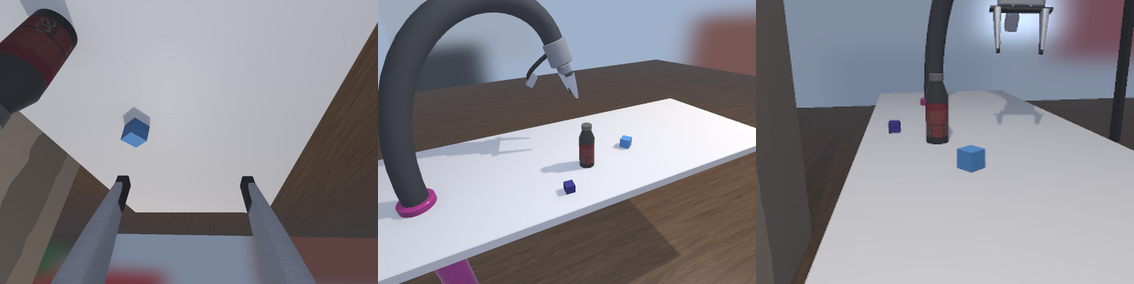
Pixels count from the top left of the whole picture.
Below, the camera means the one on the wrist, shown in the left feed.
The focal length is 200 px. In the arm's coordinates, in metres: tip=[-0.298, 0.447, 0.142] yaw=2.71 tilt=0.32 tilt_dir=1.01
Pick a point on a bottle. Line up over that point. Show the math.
Bottle: pixel (32, 59)
Where the gripper would land: (193, 42)
Offset right in the picture ~ -0.143 m
Offset up in the picture ~ 0.020 m, after correcting for the viewing angle (in raw pixels, the point is below the landing spot)
Picture right, in the arm's axes = (cos(yaw), sin(yaw)) = (cos(2.71), sin(2.71)) = (-0.908, 0.418)
Picture up, in the arm's axes = (-sin(yaw), cos(yaw)) = (-0.418, -0.908)
Move = offset right * picture right + offset up * picture up = -0.143 * (-0.908, 0.418) + 0.020 * (-0.418, -0.908) = (0.121, -0.078) m
New position = tip + move = (-0.298, 0.447) + (0.121, -0.078) = (-0.177, 0.369) m
Length of the move = sqrt(0.121**2 + (-0.078)**2) = 0.144 m
Lined up before the move (within 0.02 m)? 0.144 >= 0.02, so no
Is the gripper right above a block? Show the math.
Block: pixel (135, 132)
Where the gripper would land: (193, 42)
Offset right in the picture ~ -0.093 m
Offset up in the picture ~ -0.145 m
Picture right, in the arm's axes = (cos(yaw), sin(yaw)) = (cos(2.71), sin(2.71)) = (-0.908, 0.418)
Picture up, in the arm's axes = (-sin(yaw), cos(yaw)) = (-0.418, -0.908)
Move = offset right * picture right + offset up * picture up = -0.093 * (-0.908, 0.418) + (-0.145) * (-0.418, -0.908) = (0.145, 0.093) m
New position = tip + move = (-0.298, 0.447) + (0.145, 0.093) = (-0.153, 0.540) m
Length of the move = sqrt(0.145**2 + 0.093**2) = 0.172 m
Lined up (within 0.02 m)? 0.172 >= 0.02, so no
